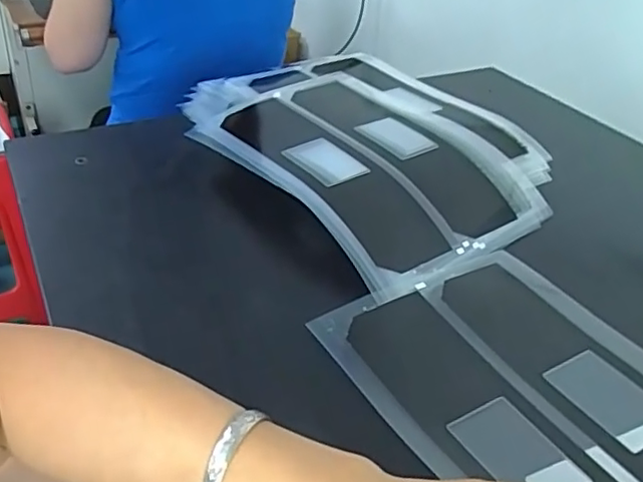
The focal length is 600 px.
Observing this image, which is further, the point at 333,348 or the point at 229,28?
the point at 229,28

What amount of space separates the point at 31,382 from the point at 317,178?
0.983ft

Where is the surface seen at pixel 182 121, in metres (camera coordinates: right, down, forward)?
(-0.152, -0.130, 0.636)

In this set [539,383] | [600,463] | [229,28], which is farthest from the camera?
[229,28]

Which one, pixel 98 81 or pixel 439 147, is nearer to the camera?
pixel 439 147

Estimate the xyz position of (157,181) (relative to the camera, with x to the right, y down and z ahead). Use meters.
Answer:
(-0.157, -0.057, 0.559)

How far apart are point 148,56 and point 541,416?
723mm

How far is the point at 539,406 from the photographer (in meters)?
0.426

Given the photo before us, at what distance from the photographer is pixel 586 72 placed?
142.2cm

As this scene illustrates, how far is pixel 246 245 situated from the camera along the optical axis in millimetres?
513

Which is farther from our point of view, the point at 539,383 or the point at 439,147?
the point at 439,147

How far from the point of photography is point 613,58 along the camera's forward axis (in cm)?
136.8

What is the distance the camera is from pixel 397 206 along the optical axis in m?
0.533

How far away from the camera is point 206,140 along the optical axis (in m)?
0.584

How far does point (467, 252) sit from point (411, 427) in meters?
0.186

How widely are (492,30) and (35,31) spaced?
41.85 inches

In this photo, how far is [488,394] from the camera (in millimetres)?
423

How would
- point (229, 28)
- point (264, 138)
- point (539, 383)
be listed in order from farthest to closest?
point (229, 28) > point (264, 138) > point (539, 383)

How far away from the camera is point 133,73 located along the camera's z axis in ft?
2.950

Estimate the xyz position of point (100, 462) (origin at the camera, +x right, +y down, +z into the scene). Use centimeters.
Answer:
(-11.3, 11.3, 29.6)

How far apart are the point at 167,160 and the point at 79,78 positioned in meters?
0.795

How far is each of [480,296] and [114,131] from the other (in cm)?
39.8

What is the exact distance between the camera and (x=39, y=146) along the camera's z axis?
0.591m
